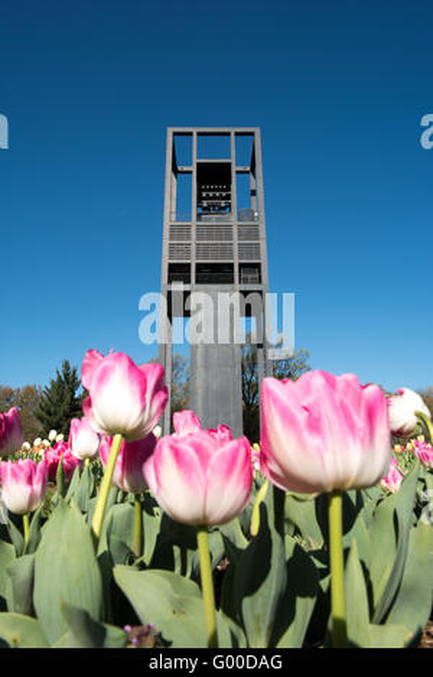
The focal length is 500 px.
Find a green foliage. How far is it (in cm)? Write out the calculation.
Position in the image: (65, 570)
Opposite edges: (57, 640), (68, 505)
Apparent size = √((68 − 57)² + (640 − 505)²) = 135 px
True size ≈ 8.7 cm
Distance = focal length × true size / apparent size = 500 × 8.7 / 135 = 32.2 cm
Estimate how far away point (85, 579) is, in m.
0.313
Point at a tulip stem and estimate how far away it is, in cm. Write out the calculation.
Position in the image: (337, 572)
Opposite edges: (334, 491), (339, 647)
Apparent size = √((339 − 334)² + (647 − 491)²) = 156 px
True size ≈ 8.4 cm
Distance = focal length × true size / apparent size = 500 × 8.4 / 156 = 26.9 cm
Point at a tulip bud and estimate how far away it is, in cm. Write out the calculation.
Position in the image: (123, 394)
Opposite edges: (85, 354), (153, 426)
Apparent size = √((153 − 85)² + (426 − 354)²) = 99 px
True size ≈ 7.1 cm
Distance = focal length × true size / apparent size = 500 × 7.1 / 99 = 35.9 cm
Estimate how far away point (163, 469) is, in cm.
29.5
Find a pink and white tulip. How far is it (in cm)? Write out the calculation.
Position in the image: (324, 433)
Opposite edges: (261, 425), (390, 442)
Apparent size = √((390 − 261)² + (442 − 425)²) = 130 px
True size ≈ 7.2 cm
Distance = focal length × true size / apparent size = 500 × 7.2 / 130 = 27.7 cm
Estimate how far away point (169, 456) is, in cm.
29.4
